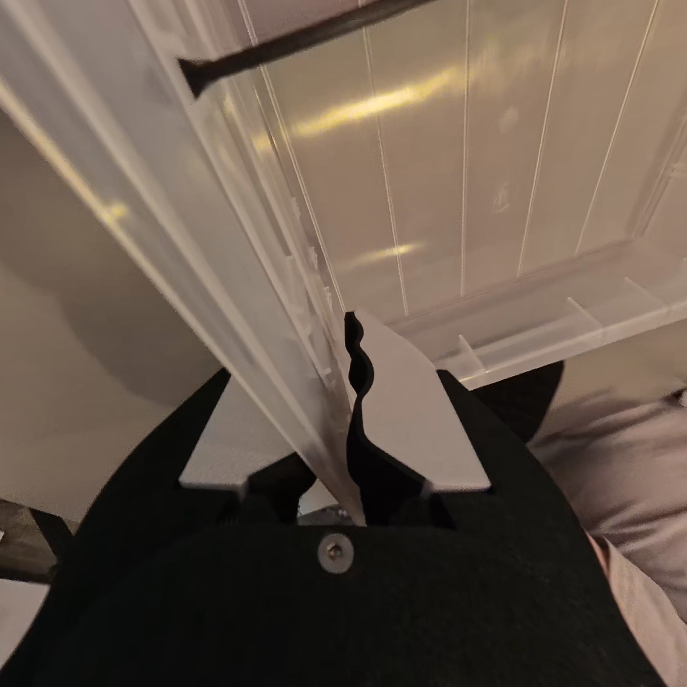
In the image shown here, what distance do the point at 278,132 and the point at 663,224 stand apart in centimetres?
21.5

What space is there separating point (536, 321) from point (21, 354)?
26.6 centimetres

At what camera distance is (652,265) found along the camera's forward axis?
0.585 feet

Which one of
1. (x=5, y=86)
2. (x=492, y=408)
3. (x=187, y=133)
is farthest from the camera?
(x=492, y=408)

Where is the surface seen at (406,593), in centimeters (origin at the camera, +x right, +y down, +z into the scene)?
(0.9, 3.7, 4.6)

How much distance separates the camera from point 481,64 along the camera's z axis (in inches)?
4.28

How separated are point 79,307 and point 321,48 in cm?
14.2

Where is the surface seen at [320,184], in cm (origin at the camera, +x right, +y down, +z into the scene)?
(-0.9, -6.5, 12.5)

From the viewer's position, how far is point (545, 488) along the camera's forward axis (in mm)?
64

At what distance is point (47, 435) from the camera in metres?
0.19

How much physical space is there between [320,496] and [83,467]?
20.6 cm

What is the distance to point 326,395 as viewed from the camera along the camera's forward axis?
0.316 ft

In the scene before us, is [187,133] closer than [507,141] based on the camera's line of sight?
Yes

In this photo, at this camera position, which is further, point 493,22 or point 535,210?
point 535,210

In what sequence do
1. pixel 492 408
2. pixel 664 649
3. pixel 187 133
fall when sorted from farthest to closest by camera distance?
pixel 664 649 → pixel 492 408 → pixel 187 133

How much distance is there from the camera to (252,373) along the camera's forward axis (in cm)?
5.6

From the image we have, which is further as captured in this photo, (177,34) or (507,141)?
(507,141)

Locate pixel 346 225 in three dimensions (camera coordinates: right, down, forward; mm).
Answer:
(1, -54, 139)

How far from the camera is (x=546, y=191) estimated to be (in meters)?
0.15

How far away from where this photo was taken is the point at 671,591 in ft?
0.95

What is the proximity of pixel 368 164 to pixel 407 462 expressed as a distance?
0.370 ft

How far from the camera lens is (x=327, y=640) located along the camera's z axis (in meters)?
0.04

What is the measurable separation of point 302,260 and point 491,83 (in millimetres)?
97
